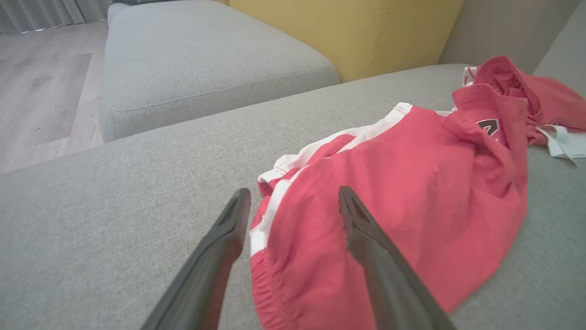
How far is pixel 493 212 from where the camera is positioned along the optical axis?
16.7 centimetres

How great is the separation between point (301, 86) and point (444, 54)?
0.48m

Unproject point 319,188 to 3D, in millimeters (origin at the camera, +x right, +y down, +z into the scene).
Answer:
(15, 7, 128)

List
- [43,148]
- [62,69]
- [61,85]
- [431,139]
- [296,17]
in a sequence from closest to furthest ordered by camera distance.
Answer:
[431,139] < [296,17] < [43,148] < [61,85] < [62,69]

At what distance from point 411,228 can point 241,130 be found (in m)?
0.22

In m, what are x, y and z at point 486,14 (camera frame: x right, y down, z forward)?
(0.497, -0.414, 0.542)

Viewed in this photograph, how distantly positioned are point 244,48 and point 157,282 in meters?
0.55

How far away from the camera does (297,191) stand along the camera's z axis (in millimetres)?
122

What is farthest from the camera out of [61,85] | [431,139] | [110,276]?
[61,85]

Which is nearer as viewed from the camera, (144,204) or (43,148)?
(144,204)

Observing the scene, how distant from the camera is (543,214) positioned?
192 millimetres

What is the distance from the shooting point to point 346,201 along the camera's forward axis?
0.09 m

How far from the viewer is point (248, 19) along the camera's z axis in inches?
31.76

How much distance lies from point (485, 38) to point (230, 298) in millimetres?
820

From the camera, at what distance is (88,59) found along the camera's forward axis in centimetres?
148.8

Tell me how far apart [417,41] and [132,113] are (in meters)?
0.67

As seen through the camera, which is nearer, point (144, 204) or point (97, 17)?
point (144, 204)

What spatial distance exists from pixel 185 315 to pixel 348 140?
185mm

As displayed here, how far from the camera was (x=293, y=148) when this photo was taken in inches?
9.51

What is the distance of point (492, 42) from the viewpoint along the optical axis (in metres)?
0.55

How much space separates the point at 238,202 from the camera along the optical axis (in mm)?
92

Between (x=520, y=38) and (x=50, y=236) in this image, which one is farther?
(x=520, y=38)

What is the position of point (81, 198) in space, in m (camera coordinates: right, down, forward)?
(-0.195, 0.022, 0.199)
